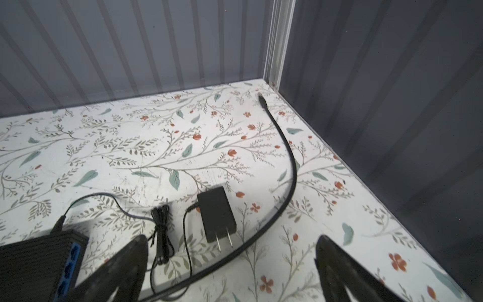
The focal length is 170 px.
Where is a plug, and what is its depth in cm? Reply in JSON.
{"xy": [217, 214], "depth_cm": 19.1}
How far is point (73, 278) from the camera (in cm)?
16.6
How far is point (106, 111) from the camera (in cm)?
36.3
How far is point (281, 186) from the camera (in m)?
0.244
